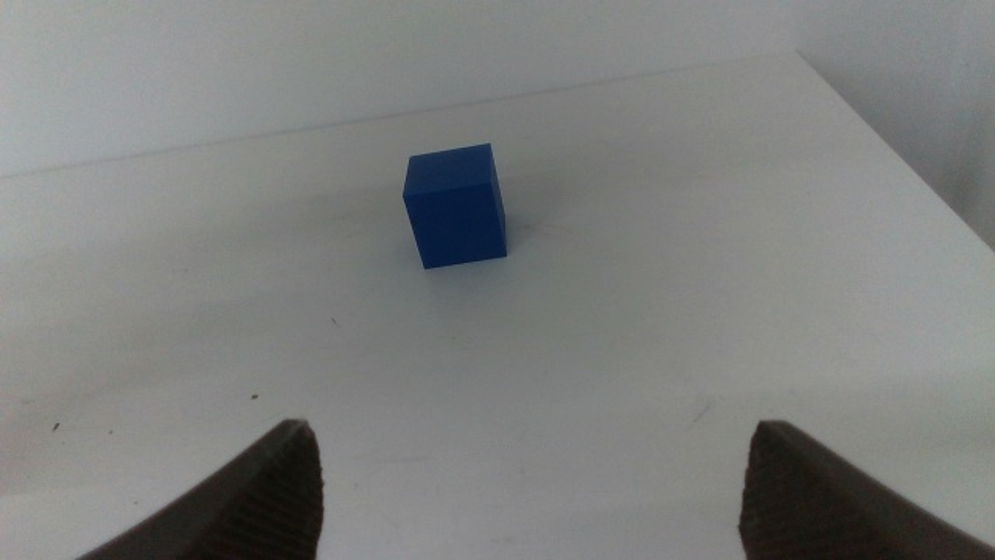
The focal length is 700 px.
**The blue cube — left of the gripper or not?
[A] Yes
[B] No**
[A]

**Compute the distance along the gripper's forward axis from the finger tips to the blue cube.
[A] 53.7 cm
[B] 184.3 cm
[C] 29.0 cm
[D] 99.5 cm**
[C]

